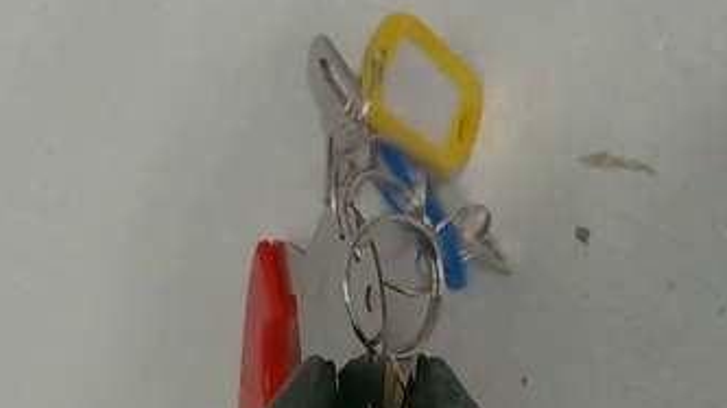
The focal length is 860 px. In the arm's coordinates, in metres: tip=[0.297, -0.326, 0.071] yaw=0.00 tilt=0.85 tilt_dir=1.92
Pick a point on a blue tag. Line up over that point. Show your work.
Blue tag: at (450, 262)
Where the gripper would land: (464, 329)
Error right in the image ≈ -0.003 m
Error up in the image ≈ 0.016 m
Image right, in the arm's axes = (cos(yaw), sin(yaw)) = (cos(0.00), sin(0.00)) = (1.000, 0.000)
Image up, in the arm's axes = (-sin(yaw), cos(yaw)) = (0.000, 1.000)
Move = error right × image right + error up × image up = -0.003 × (1.000, 0.000) + 0.016 × (0.000, 1.000) = (-0.003, 0.016) m
Goal = tip + move = (0.297, -0.326) + (-0.003, 0.016) = (0.294, -0.310) m
Length of the move = √((-0.003)² + 0.016²) = 0.016 m
Already lined up (within 0.02 m)? 0.016 < 0.02, so yes
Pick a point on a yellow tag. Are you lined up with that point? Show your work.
Yellow tag: at (424, 99)
Where the gripper would land: (464, 329)
Error right in the image ≈ -0.010 m
Error up in the image ≈ 0.052 m
Image right, in the arm's axes = (cos(yaw), sin(yaw)) = (cos(0.00), sin(0.00)) = (1.000, 0.000)
Image up, in the arm's axes = (-sin(yaw), cos(yaw)) = (0.000, 1.000)
Move = error right × image right + error up × image up = -0.010 × (1.000, 0.000) + 0.052 × (0.000, 1.000) = (-0.010, 0.052) m
Goal = tip + move = (0.297, -0.326) + (-0.010, 0.052) = (0.287, -0.274) m
Length of the move = √((-0.010)² + 0.052²) = 0.053 m
Lined up (within 0.02 m)? 0.053 ≥ 0.02, so no
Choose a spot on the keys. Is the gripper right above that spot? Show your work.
Keys: at (339, 97)
Where the gripper would land: (464, 329)
Error right in the image ≈ -0.030 m
Error up in the image ≈ 0.054 m
Image right, in the arm's axes = (cos(yaw), sin(yaw)) = (cos(0.00), sin(0.00)) = (1.000, 0.000)
Image up, in the arm's axes = (-sin(yaw), cos(yaw)) = (0.000, 1.000)
Move = error right × image right + error up × image up = -0.030 × (1.000, 0.000) + 0.054 × (0.000, 1.000) = (-0.030, 0.054) m
Goal = tip + move = (0.297, -0.326) + (-0.030, 0.054) = (0.267, -0.272) m
Length of the move = √((-0.030)² + 0.054²) = 0.062 m
Lined up (within 0.02 m)? 0.062 ≥ 0.02, so no
